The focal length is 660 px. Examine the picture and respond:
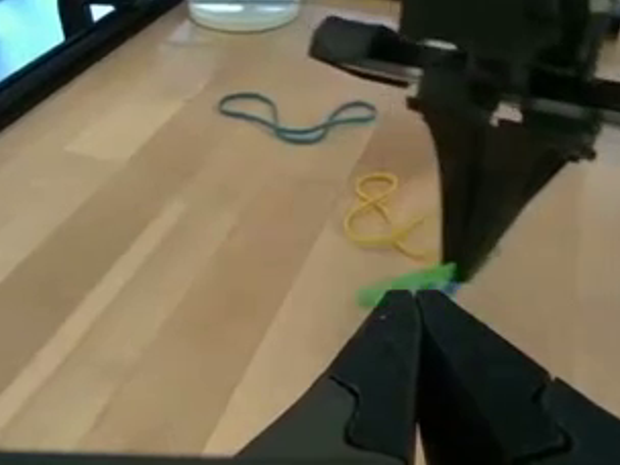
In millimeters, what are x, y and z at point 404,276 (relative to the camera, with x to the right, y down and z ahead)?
(48, 22, 337)

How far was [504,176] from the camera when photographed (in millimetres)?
264

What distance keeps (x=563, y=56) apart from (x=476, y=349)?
0.646ft

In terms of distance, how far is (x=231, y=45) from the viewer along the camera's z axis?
56.5 centimetres

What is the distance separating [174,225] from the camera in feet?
1.244

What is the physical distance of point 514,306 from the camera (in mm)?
330

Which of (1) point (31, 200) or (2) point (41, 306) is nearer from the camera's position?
(2) point (41, 306)

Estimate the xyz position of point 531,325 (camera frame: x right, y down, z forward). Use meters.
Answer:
(0.108, 0.045, 0.321)

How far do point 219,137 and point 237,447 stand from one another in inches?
9.44

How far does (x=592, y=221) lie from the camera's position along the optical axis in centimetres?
38.5

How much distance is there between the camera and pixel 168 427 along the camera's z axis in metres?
0.277

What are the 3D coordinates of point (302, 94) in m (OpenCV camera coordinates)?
(-0.005, -0.105, 0.501)

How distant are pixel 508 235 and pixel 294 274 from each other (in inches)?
4.96

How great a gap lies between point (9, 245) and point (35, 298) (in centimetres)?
4.8

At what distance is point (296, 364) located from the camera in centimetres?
30.2

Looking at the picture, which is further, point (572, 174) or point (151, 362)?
point (572, 174)

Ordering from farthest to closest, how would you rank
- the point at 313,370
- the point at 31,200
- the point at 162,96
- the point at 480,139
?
the point at 162,96 > the point at 31,200 > the point at 313,370 > the point at 480,139

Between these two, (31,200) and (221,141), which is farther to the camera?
(221,141)

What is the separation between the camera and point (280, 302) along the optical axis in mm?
332

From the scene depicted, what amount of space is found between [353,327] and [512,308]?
0.082 metres

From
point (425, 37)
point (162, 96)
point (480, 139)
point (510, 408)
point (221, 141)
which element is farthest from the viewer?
point (162, 96)

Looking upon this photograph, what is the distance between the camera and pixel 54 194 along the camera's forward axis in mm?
401

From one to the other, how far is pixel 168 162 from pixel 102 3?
0.242 m
